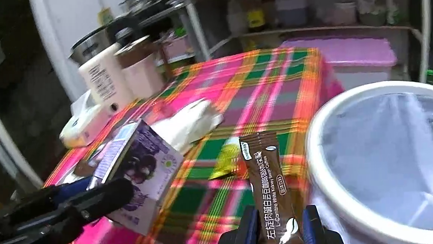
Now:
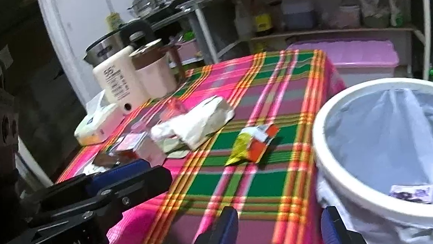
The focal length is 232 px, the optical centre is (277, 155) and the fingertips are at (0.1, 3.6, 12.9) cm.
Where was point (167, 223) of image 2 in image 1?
[151, 241]
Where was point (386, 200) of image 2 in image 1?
[389, 226]
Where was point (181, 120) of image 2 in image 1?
[165, 125]
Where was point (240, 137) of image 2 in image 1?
[226, 149]
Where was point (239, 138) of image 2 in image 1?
[224, 150]
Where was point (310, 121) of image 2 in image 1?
[303, 129]
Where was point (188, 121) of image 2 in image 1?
[172, 127]
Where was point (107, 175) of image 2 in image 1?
[72, 187]
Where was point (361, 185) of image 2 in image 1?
[361, 207]
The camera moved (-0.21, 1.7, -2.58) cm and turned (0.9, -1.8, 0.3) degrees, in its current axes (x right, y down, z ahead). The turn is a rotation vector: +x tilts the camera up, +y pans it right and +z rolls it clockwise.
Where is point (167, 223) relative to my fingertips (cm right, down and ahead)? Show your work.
Same point in image 1: (151, 241)
Lens distortion: too large to triangulate
Depth by eye ≈ 21.8 cm
Right of the camera ≈ -11.6 cm
Down from the camera ≈ 7.1 cm
Offset = (right, down, depth) − fingertips = (-11.6, 7.1, 21.8) − (0.1, 3.6, 12.9) = (-11.7, 3.5, 8.9) cm
Would closing now pinch that exact spot? no
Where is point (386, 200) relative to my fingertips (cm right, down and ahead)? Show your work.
Same point in image 1: (389, 226)
Lens distortion: too large to triangulate
Depth by eye ≈ 17.1 cm
Right of the camera ≈ 8.8 cm
Down from the camera ≈ 3.6 cm
Offset = (right, down, depth) − fingertips = (8.8, 3.6, 17.1) − (0.1, 3.6, 12.9) = (8.7, 0.0, 4.2) cm
Would closing now pinch that exact spot? no
